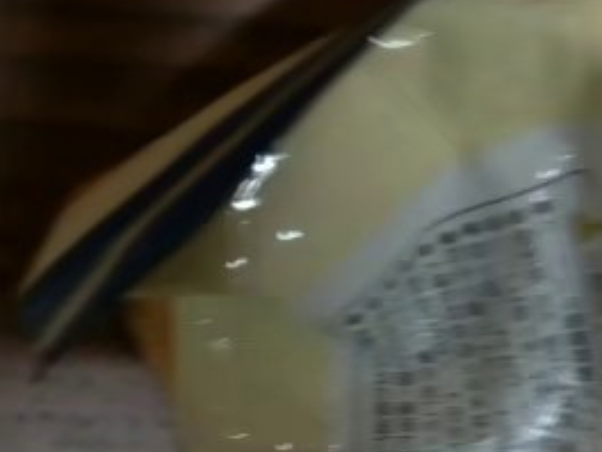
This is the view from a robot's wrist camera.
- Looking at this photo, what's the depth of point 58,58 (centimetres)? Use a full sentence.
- Measured from the camera, point 58,58 is 9.6cm away.
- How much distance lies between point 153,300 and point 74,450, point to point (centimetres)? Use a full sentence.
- Point 153,300 and point 74,450 sit about 2.8cm from each other.
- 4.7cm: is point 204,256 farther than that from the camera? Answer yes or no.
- yes
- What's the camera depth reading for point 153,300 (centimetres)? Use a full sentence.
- The camera's distance to point 153,300 comes out to 10.1cm.
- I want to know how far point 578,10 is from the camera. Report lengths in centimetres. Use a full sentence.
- Point 578,10 has a depth from the camera of 10.4cm.
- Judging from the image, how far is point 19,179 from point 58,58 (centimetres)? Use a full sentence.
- Measured point to point, point 19,179 and point 58,58 are 1.7cm apart.
